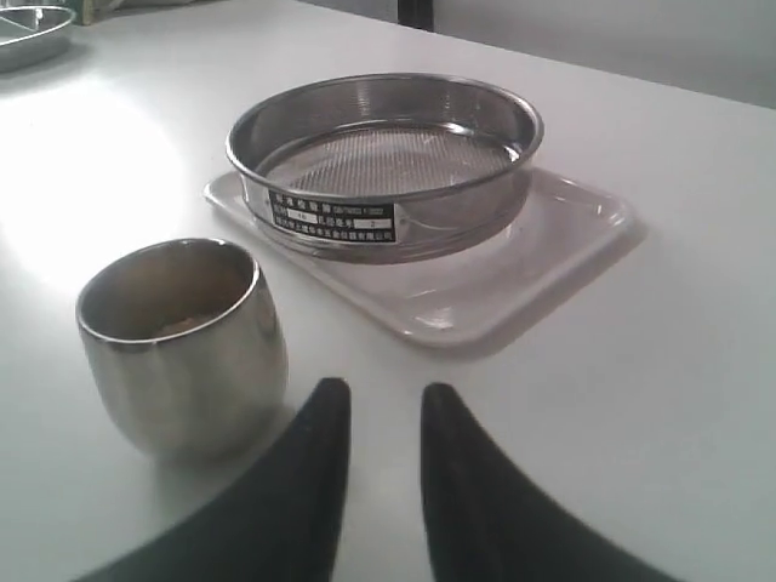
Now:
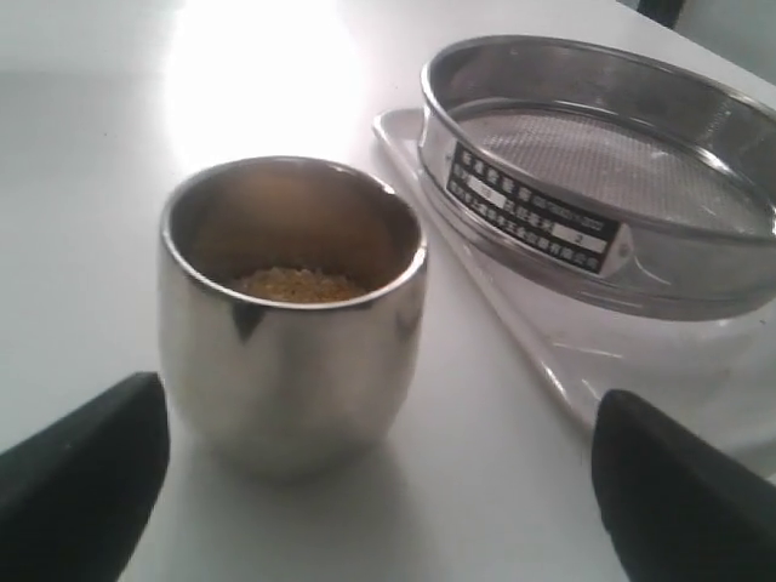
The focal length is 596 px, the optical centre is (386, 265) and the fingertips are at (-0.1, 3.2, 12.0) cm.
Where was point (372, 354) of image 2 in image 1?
[248, 346]
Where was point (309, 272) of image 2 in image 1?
[192, 319]
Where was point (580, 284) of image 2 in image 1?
[389, 253]
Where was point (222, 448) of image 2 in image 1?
[176, 450]
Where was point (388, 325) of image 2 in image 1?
[251, 323]
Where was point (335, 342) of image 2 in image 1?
[219, 347]
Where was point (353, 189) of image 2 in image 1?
[200, 252]
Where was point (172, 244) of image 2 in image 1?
[91, 329]
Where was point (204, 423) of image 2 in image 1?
[157, 442]
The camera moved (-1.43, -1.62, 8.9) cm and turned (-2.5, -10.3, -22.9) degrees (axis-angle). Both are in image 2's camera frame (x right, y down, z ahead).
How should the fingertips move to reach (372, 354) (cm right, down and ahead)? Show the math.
In image 1: (248, 346)
Lens distortion: small
Corrected for the turn = (248, 346) rotated by (2.5, 10.3, 22.9) degrees = (340, 281)
Shift in y = 281 - 354 = -73 px
Pixels from centre = 281 - 265 = 16 px
Depth = (focal length * move down - pixels from centre * move ahead) / shift = (596 * (-1.62) - 16 * 8.9) / (-73) = (-965.52 - 142.4) / (-73) = -1107.92 / (-73) = 15.2 cm
Right of the camera = (x - centre x) * depth / focal length = (372 - 386) * 15.2 / 596 = -0.4 cm
Down from the camera = (y - centre y) * depth / focal length = (354 - 265) * 15.2 / 596 = 2.3 cm
From the fingertips = (right, down, depth) - fingertips = (-0.4, 2.3, 15.2) - (-0.1, 3.2, 12.0) = (-0.3, -0.9, 3.2) cm
Is that point where the fingertips would close? no
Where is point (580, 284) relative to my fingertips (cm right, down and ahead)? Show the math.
In image 1: (389, 253)
Lens distortion: small
Corrected for the turn = (389, 253) rotated by (2.5, 10.3, 22.9) degrees = (504, 251)
Shift in x = 504 - 580 = -76 px
Pixels from centre = 504 - 386 = 118 px
Depth = (focal length * move right - pixels from centre * move ahead) / shift = (596 * (-1.43) - 118 * 8.9) / (-76) = (-852.28 - 1050.2) / (-76) = -1902.48 / (-76) = 25.0 cm
Right of the camera = (x - centre x) * depth / focal length = (580 - 386) * 25.0 / 596 = 8.1 cm
Down from the camera = (y - centre y) * depth / focal length = (284 - 265) * 25.0 / 596 = 0.8 cm
From the fingertips = (right, down, depth) - fingertips = (8.1, 0.8, 25.0) - (-0.1, 3.2, 12.0) = (8.2, -2.4, 13.0) cm
Is that point where the fingertips would close? no
